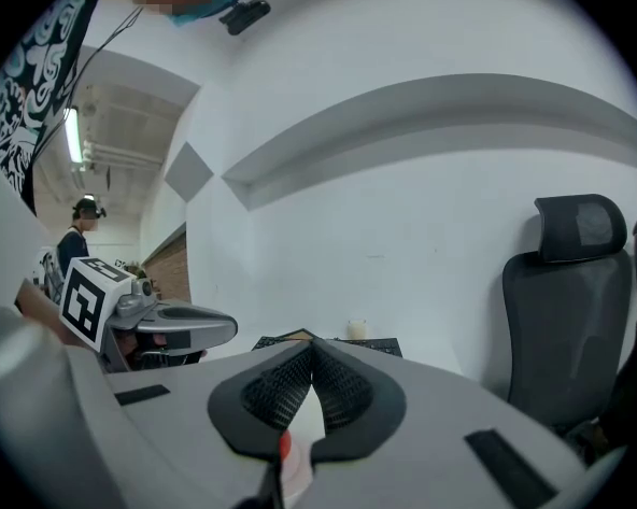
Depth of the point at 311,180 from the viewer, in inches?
24.5
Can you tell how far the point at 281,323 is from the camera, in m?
0.703
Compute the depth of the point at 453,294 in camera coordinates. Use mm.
399
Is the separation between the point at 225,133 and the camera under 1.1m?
Yes
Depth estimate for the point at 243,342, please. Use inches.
22.0
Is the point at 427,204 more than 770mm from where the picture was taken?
No
